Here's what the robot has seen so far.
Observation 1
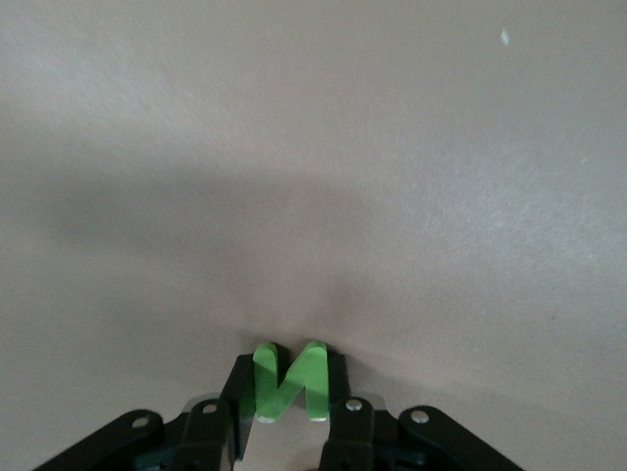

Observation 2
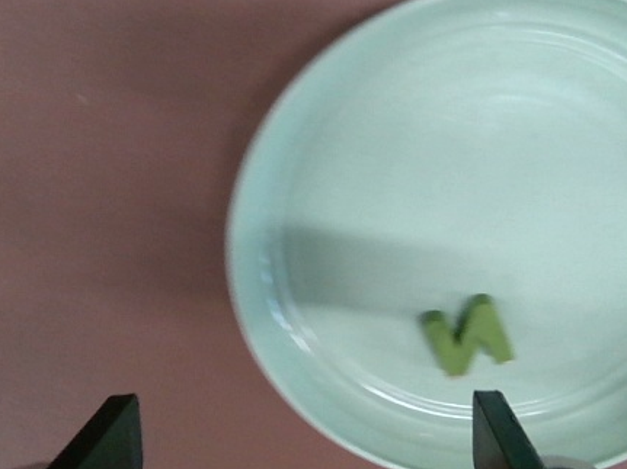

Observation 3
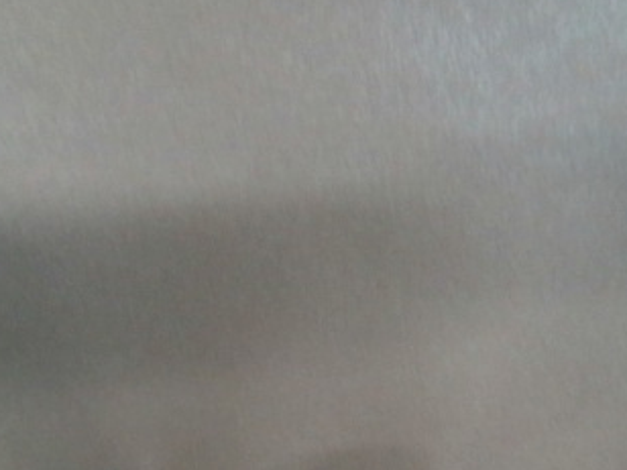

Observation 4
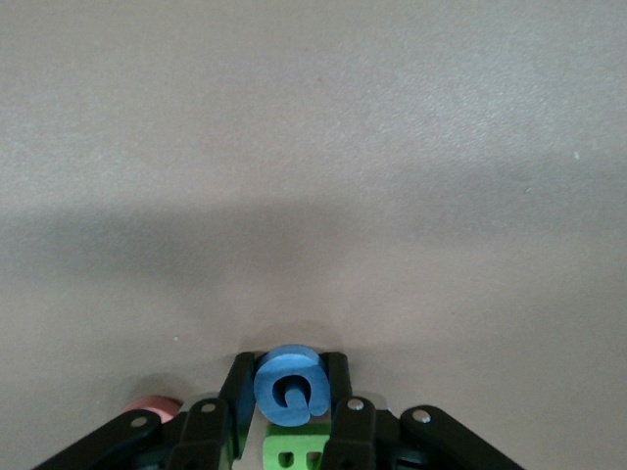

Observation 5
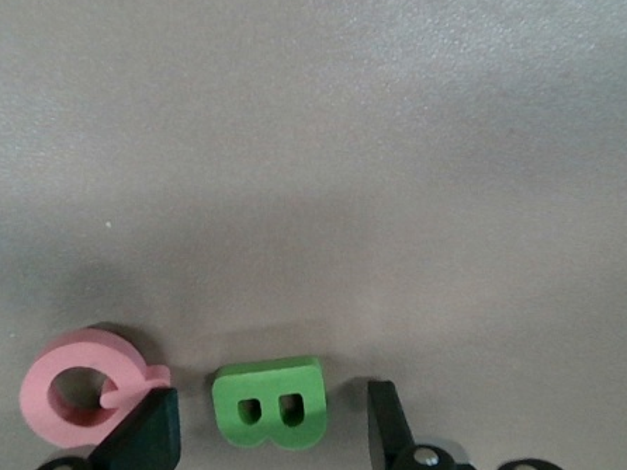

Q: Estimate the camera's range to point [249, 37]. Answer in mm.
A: 143
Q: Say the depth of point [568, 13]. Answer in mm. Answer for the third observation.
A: 140
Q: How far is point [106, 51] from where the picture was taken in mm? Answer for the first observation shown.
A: 154
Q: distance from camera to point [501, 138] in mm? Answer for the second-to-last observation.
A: 146
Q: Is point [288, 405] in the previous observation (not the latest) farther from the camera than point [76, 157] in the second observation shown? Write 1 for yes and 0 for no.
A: 0
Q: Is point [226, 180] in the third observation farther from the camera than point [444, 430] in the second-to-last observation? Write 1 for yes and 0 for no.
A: 1
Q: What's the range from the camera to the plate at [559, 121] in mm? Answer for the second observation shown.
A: 194
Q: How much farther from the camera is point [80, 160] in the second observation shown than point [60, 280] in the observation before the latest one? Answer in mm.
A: 75
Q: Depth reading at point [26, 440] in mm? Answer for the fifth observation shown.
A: 164
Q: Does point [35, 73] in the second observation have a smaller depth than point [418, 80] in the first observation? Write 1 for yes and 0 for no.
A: 0
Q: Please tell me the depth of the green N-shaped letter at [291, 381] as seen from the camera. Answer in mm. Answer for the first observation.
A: 149
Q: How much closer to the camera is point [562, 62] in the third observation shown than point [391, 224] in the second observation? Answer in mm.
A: 76
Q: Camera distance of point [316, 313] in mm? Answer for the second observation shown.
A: 230
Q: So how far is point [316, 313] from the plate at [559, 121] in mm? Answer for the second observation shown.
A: 118
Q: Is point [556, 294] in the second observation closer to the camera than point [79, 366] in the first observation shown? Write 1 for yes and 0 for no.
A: 0
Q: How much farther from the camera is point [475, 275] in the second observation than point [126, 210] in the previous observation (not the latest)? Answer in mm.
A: 74
